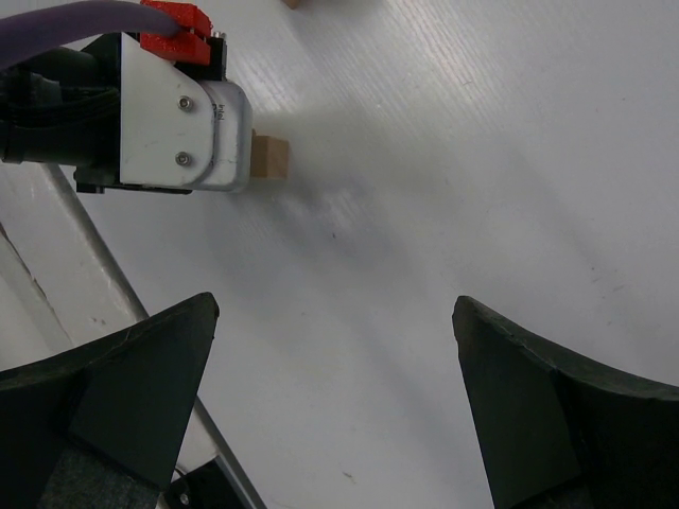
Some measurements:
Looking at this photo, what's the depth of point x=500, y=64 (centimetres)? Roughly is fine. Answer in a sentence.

Point x=500, y=64 appears at a camera distance of 26 centimetres.

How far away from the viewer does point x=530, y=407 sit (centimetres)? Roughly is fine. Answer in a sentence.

Point x=530, y=407 is at a depth of 9 centimetres.

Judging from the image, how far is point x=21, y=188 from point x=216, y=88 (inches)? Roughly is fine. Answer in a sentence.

Taking depth into account, point x=21, y=188 and point x=216, y=88 are 15 inches apart.

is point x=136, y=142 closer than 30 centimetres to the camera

Yep.

